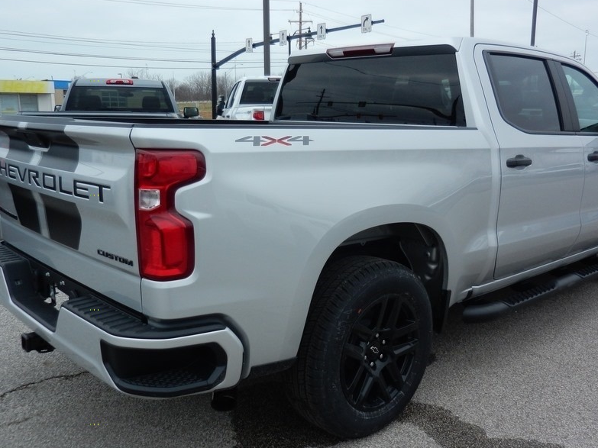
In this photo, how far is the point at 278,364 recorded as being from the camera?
8.13 ft

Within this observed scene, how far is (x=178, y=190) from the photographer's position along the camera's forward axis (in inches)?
83.9

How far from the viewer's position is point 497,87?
11.5ft

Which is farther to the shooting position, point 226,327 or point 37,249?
point 37,249

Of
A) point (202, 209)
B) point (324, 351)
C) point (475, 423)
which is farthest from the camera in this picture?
point (475, 423)

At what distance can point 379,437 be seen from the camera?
113 inches

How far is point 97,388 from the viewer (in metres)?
3.37

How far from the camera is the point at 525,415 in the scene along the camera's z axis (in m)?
3.05

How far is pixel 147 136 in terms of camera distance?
82.8 inches

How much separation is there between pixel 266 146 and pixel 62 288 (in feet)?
3.91

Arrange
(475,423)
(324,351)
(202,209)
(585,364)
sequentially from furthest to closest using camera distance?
(585,364) > (475,423) > (324,351) > (202,209)

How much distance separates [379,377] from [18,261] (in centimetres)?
181

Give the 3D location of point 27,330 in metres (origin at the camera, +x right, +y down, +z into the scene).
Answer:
(-1.79, 0.70, 4.13)

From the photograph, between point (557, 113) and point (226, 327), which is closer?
point (226, 327)

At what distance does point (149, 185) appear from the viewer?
6.98 feet

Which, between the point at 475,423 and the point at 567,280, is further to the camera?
the point at 567,280

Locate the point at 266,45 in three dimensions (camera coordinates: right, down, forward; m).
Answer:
(-0.95, -5.30, 18.19)

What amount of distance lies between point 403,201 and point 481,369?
55.0 inches

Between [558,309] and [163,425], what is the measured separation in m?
3.15

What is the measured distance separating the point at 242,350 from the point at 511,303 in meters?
1.94

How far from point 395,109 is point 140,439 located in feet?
7.52

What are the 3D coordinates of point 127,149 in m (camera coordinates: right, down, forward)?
(-0.60, -0.26, 2.17)

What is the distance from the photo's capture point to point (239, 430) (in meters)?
2.95
